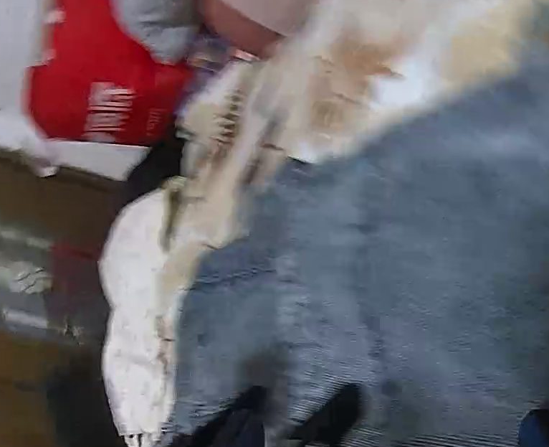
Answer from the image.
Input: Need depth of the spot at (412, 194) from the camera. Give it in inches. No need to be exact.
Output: 8 inches.
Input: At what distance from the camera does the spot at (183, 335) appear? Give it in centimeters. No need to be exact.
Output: 38 centimeters.
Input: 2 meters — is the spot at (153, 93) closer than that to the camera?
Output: Yes.
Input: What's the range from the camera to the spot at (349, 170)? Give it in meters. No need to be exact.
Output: 0.25 meters.
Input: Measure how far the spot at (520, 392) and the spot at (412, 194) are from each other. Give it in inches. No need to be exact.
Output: 4 inches.
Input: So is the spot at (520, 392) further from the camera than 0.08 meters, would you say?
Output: Yes.
